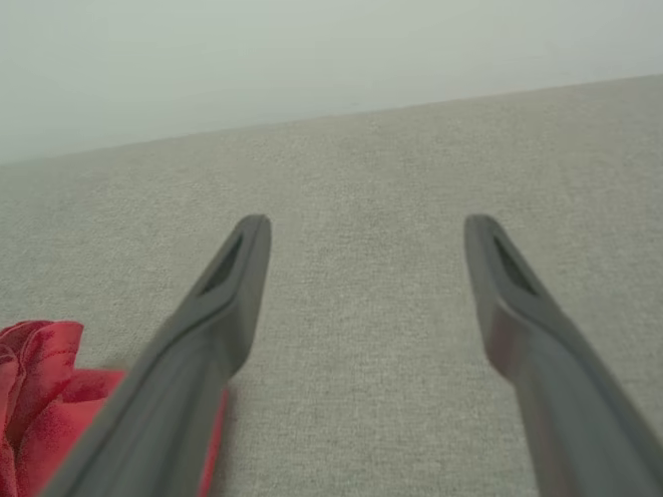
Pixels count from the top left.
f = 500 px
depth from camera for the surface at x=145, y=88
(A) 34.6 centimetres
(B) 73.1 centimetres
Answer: B
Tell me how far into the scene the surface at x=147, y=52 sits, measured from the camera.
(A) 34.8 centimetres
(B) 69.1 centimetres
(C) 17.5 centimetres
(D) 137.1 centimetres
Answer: B
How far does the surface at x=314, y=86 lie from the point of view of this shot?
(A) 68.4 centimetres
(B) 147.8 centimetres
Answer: A
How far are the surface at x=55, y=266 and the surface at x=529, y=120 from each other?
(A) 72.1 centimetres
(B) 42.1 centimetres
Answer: B
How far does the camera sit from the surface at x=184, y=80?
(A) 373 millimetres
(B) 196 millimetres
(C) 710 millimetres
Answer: C
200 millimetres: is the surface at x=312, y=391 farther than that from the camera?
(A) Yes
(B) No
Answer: A
